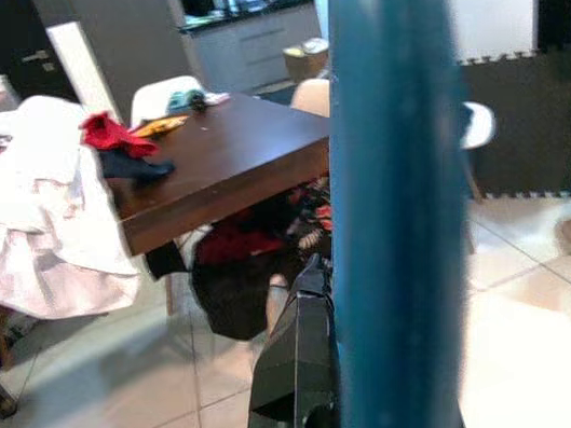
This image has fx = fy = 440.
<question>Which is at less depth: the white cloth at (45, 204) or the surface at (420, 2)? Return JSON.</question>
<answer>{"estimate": "surface at (420, 2)"}</answer>
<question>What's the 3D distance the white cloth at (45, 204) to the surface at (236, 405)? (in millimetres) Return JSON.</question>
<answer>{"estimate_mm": 716}</answer>
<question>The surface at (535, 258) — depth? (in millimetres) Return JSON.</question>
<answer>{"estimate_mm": 1298}</answer>
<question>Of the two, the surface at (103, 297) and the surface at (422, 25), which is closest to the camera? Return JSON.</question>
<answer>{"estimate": "surface at (422, 25)"}</answer>
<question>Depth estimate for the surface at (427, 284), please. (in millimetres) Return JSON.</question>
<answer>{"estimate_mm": 66}</answer>
